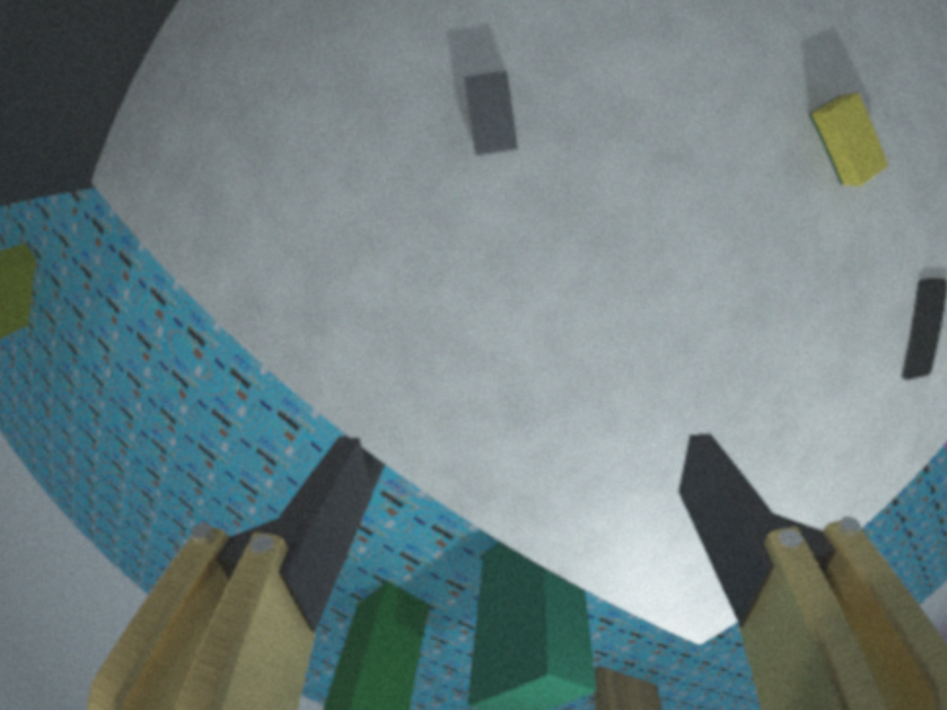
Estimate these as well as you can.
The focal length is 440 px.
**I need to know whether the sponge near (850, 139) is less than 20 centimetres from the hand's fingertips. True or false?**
false

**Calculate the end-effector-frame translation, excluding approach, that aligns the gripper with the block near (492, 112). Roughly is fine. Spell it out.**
left by three centimetres; up by fourteen centimetres

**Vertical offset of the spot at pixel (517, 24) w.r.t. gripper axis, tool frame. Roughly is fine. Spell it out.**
up by twenty-three centimetres

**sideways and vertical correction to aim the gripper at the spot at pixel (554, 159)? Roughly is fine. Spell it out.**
right by three centimetres; up by ten centimetres

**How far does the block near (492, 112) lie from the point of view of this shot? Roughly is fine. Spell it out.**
thirty-three centimetres

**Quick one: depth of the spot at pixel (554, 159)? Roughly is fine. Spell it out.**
thirty-seven centimetres

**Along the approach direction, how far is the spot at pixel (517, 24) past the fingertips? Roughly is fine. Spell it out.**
thirty-one centimetres

